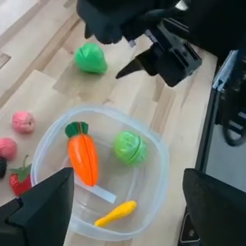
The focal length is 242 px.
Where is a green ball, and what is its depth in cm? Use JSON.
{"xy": [129, 147], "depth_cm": 33.7}
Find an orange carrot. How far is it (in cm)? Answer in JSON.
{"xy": [84, 155], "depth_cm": 31.8}
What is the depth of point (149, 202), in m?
0.353
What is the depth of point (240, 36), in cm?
15.9
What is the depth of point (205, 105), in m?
0.481
